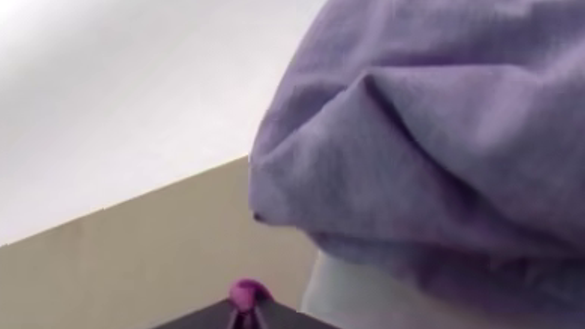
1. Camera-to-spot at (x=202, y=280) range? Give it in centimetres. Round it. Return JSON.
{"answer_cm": 33}
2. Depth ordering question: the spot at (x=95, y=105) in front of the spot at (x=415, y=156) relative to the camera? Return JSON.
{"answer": false}
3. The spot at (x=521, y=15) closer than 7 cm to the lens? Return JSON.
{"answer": false}
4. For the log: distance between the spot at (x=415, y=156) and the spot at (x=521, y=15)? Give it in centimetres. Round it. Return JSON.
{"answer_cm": 5}
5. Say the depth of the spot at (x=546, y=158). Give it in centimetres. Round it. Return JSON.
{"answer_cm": 11}
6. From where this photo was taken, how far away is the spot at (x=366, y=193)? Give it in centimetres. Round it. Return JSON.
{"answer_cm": 15}
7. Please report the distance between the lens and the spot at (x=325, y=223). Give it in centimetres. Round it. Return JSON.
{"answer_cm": 17}
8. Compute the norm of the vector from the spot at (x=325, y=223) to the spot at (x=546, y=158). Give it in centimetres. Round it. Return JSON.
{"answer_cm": 8}
